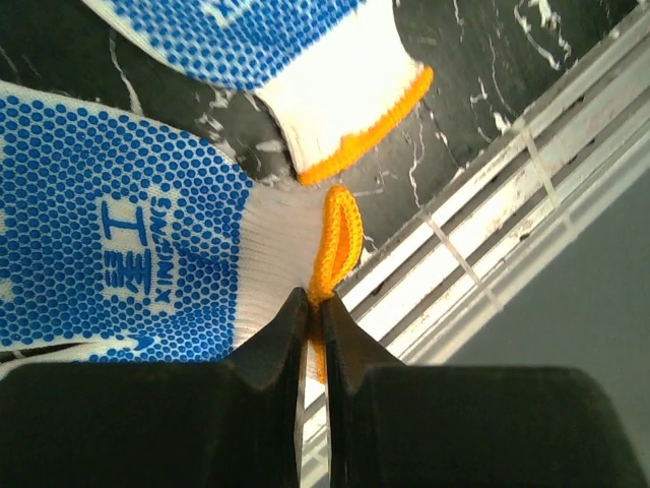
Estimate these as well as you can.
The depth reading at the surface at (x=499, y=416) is three centimetres.
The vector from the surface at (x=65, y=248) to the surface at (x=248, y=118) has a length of nine centimetres.
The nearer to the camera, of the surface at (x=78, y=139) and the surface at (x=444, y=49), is the surface at (x=78, y=139).
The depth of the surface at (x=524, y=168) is twenty-two centimetres.
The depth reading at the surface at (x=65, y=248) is fifteen centimetres.
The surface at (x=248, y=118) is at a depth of sixteen centimetres.
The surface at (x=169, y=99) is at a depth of fifteen centimetres.
